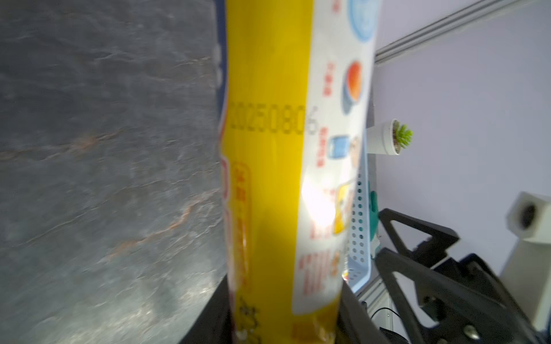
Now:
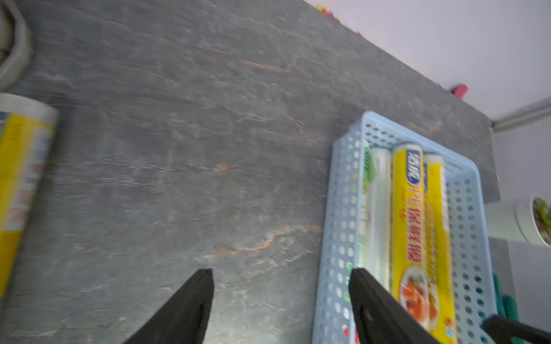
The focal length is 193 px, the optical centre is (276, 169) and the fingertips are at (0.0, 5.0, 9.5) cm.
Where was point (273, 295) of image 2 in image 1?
[201, 263]
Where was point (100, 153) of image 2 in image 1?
out of view
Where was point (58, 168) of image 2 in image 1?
out of view
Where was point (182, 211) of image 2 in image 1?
[30, 220]
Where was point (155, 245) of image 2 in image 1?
[0, 279]
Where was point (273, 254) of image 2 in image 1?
[192, 226]
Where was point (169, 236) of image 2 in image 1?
[21, 260]
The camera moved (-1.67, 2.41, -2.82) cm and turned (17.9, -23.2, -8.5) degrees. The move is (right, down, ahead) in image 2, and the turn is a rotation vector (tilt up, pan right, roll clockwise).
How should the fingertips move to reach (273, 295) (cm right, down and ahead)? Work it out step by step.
Same point in image 1: (201, 263)
Lens distortion: small
Without the rotation = (201, 263) rotated by (-17.9, 23.2, 8.5) degrees = (257, 331)
Parallax in y = 331 - 295 = 36 px
Pixels from centre = 331 - 169 = 162 px
Depth = (focal length · move down - pixels from centre · move ahead) / parallax = (193 · 2.41 - 162 · (-2.82)) / 36 = (465.13 - (-456.84)) / 36 = 921.97 / 36 = 25.6 cm
Right of the camera ≈ -0.4 cm
Down from the camera ≈ 15.7 cm
Offset = (right, down, depth) - fingertips = (-0.4, 15.7, 25.6) - (0.0, 5.0, 9.5) = (-0.4, 10.7, 16.1) cm
Between the fingers? no
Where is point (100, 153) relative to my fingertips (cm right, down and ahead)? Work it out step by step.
Same point in image 1: out of view, so can't triangulate
Depth ≈ 21.9 cm
Right of the camera = (x - centre x) · depth / focal length = (100 - 276) · 21.9 / 193 = -20.0 cm
Down from the camera = (y - centre y) · depth / focal length = (153 - 169) · 21.9 / 193 = -1.8 cm
Offset = (right, down, depth) - fingertips = (-20.0, -1.8, 21.9) - (0.0, 5.0, 9.5) = (-20.0, -6.8, 12.4) cm
Between the fingers? no
